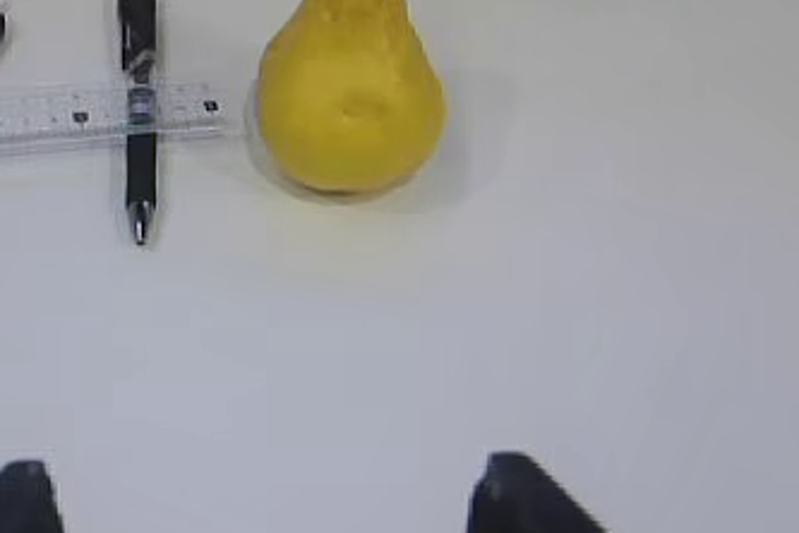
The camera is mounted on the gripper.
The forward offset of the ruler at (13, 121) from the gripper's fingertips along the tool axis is 321 mm.
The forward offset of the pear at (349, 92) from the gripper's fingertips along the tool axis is 288 mm.
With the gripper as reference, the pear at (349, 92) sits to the right.
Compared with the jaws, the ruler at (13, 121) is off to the left.
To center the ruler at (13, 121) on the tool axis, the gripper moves 86 mm to the left and 66 mm down.
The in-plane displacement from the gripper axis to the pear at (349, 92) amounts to 36 mm to the right and 46 mm down.
